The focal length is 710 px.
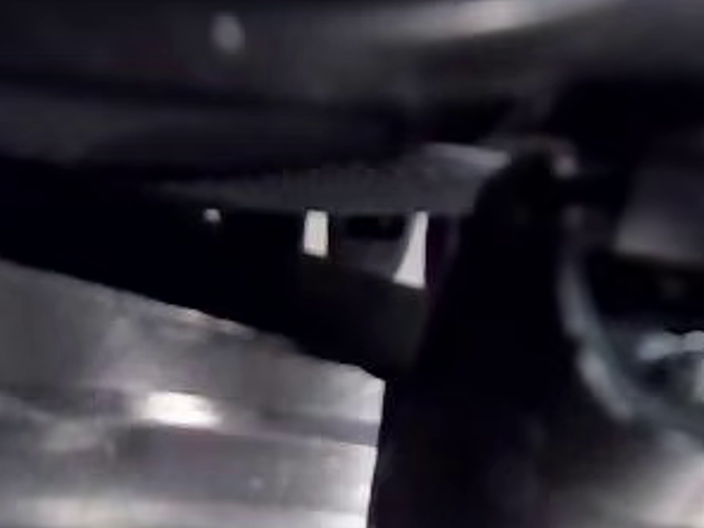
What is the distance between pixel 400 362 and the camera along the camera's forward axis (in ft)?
0.29

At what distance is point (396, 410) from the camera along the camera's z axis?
7.9 centimetres

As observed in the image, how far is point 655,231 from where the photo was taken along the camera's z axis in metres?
0.06

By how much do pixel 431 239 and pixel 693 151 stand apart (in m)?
0.04

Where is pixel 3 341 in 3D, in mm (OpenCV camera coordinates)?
(-39, 8, 77)

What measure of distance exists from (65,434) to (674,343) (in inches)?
2.63

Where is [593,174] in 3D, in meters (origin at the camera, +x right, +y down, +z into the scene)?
(0.018, -0.006, 0.057)

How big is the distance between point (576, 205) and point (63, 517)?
0.07 meters

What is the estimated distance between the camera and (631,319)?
0.05 meters

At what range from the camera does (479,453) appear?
0.06 meters

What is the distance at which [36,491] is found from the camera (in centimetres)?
8.3

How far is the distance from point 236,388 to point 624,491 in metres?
0.05

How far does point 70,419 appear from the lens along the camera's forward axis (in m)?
0.08

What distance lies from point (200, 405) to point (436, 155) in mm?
44

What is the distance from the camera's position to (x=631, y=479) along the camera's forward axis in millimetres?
53

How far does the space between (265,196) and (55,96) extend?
22 mm

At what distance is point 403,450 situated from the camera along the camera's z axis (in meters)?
0.07

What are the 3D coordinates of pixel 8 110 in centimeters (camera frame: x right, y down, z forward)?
(-2.6, -1.2, 5.5)
